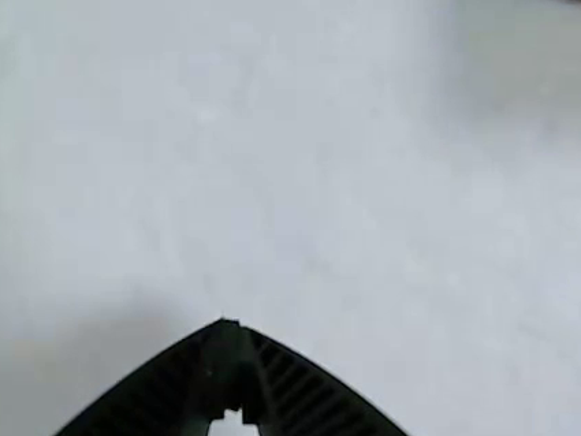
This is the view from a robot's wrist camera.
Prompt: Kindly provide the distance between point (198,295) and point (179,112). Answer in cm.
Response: 5.2

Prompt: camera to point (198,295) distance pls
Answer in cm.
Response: 15.5

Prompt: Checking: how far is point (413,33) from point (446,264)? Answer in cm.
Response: 6.6

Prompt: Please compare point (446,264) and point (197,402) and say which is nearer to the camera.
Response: point (197,402)

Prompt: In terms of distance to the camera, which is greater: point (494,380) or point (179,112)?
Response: point (179,112)

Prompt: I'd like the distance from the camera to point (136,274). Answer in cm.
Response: 15.8

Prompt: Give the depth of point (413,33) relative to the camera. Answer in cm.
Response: 17.5

